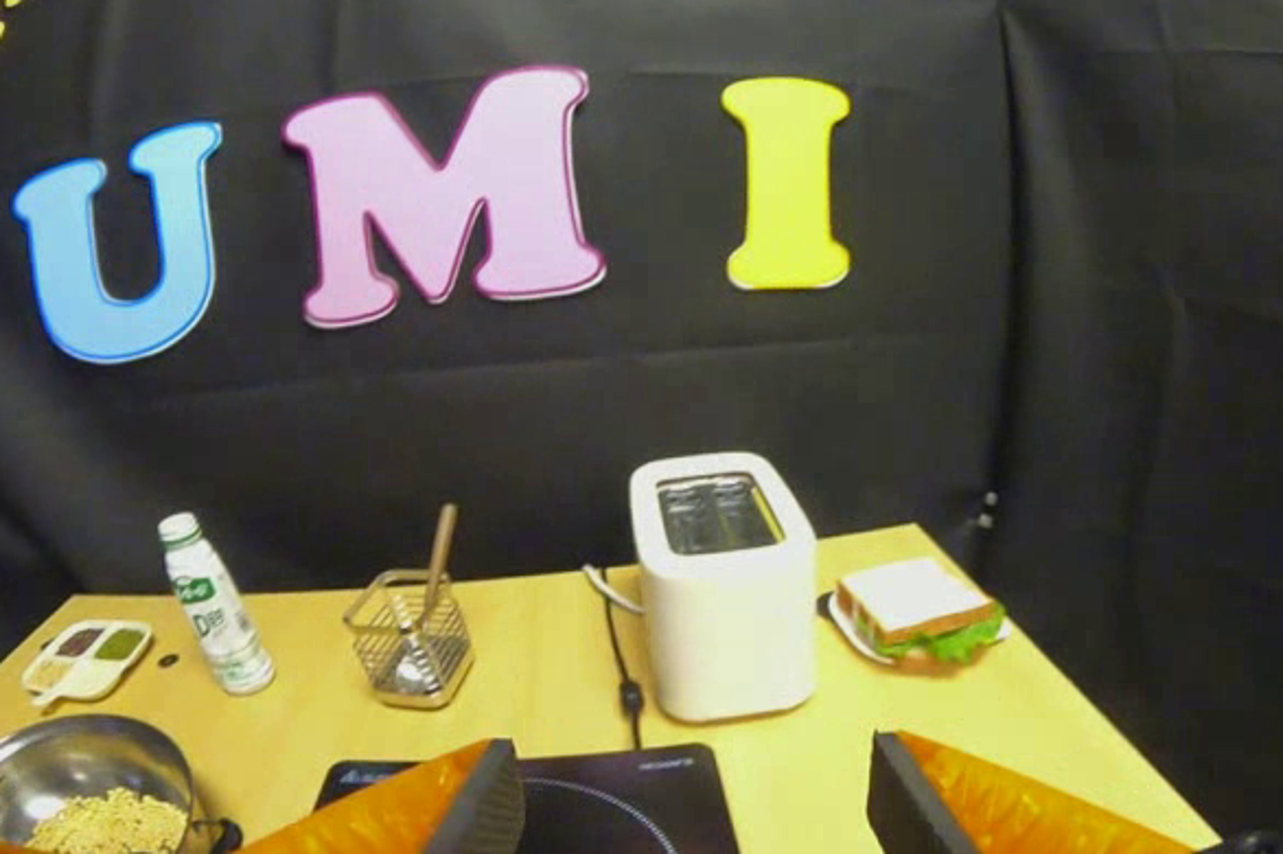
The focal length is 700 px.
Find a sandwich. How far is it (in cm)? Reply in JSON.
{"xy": [911, 603], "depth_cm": 59.0}
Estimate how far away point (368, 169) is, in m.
0.761
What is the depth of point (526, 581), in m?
0.819
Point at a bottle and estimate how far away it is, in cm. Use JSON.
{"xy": [202, 581], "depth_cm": 54.5}
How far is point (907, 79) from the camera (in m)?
0.927
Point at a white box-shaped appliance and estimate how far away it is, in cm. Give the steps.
Location: (717, 555)
Edge pixels: (641, 595), (815, 573)
Size in pixels = √((815 − 641)² + (595 − 573)²) = 175 px
Physical size ≈ 12.7 cm
Depth = focal length × physical size ÷ size in pixels = 700 × 12.7 ÷ 175 = 50.8 cm
